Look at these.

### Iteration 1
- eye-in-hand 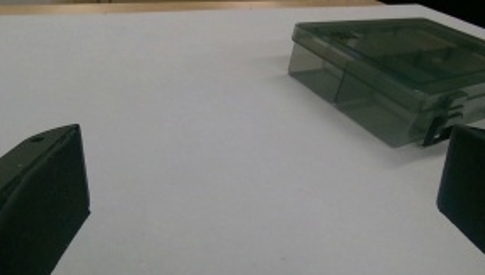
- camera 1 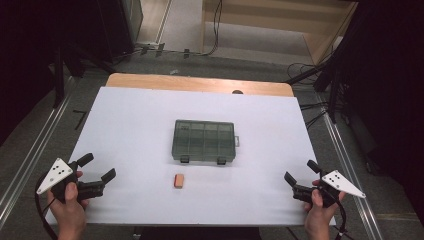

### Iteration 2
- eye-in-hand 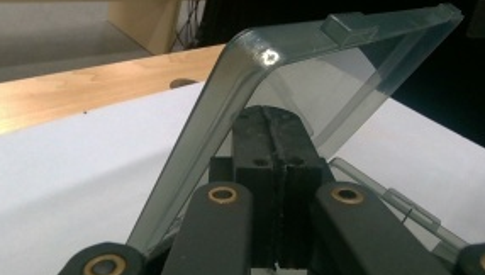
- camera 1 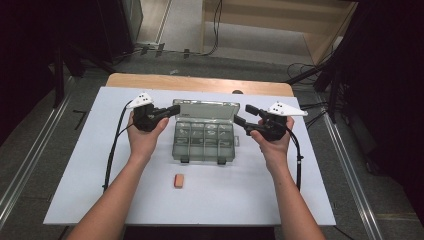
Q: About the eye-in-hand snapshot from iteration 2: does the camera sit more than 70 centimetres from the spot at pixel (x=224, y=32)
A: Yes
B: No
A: A
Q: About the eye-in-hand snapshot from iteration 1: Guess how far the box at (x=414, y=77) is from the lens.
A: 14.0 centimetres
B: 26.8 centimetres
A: B

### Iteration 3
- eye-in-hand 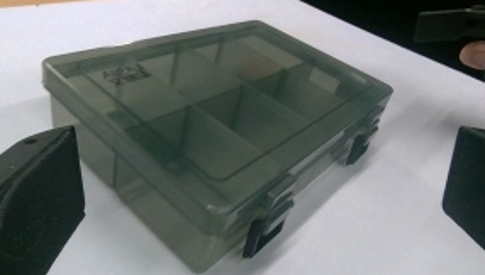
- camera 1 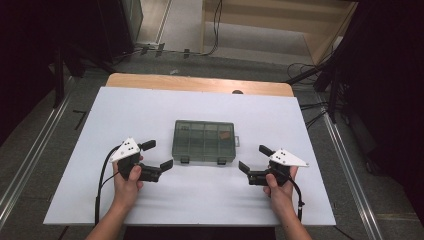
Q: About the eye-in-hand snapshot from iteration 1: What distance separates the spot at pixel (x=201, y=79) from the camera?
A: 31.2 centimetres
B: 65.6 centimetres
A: A
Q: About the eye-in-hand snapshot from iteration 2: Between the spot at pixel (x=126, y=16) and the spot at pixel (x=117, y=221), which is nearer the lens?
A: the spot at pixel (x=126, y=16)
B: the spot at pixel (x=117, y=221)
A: B
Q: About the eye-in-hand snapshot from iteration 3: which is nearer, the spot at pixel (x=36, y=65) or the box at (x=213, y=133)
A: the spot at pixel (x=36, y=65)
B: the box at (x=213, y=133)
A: B
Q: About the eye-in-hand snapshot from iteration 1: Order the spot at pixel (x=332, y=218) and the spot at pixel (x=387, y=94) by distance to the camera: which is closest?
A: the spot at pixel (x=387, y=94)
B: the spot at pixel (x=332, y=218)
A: B
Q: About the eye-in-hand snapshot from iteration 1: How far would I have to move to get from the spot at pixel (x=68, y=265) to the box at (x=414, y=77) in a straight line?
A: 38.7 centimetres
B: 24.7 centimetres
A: B
